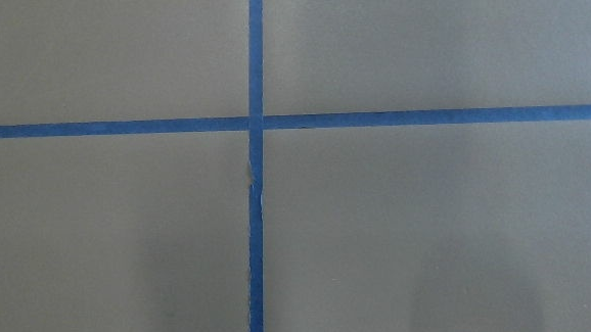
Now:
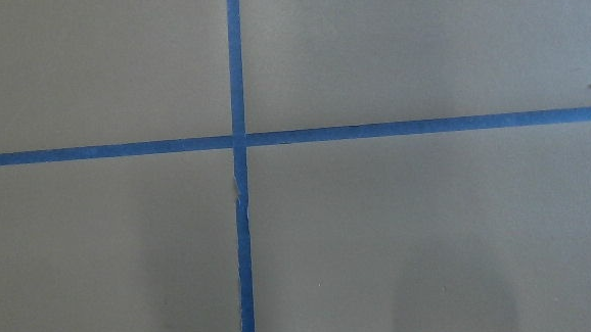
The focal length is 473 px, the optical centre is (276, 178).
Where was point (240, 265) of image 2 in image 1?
[251, 254]
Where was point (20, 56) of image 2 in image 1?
[27, 23]
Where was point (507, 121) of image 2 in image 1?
[543, 114]
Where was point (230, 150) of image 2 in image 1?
[246, 133]
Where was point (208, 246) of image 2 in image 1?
[217, 233]
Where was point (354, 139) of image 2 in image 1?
[378, 126]
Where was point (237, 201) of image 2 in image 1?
[251, 187]
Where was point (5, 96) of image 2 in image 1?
[9, 64]
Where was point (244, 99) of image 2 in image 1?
[263, 79]
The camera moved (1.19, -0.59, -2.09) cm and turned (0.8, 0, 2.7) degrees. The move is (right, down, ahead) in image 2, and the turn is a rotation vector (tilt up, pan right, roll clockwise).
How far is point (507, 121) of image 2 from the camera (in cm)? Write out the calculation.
Same point in image 1: (543, 114)
Lens distortion: small
Corrected for the turn = (543, 114) rotated by (-0.8, 0, -2.7) degrees = (539, 108)
Parallax in x = 539 - 507 = 32 px
Pixels from centre = 539 - 276 = 263 px
Depth = (focal length * move right - pixels from centre * move ahead) / parallax = (473 * 1.19 - 263 * (-2.09)) / 32 = (562.87 - (-549.67)) / 32 = 1112.54 / 32 = 34.8 cm
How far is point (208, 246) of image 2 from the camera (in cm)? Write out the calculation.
Same point in image 1: (217, 233)
Lens distortion: small
Corrected for the turn = (217, 233) rotated by (-0.8, 0, -2.7) degrees = (220, 242)
Parallax in x = 220 - 208 = 12 px
Pixels from centre = 220 - 276 = -56 px
Depth = (focal length * move right - pixels from centre * move ahead) / parallax = (473 * 1.19 - (-56) * (-2.09)) / 12 = (562.87 - 117.04) / 12 = 445.83 / 12 = 37.2 cm
